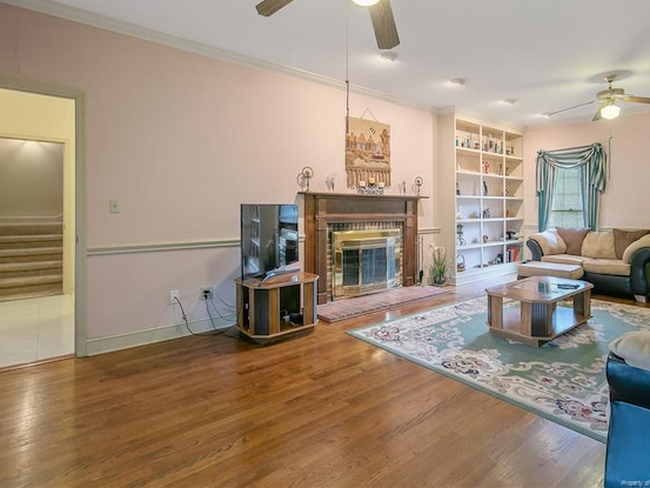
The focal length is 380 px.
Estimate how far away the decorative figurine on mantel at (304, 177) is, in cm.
435.9
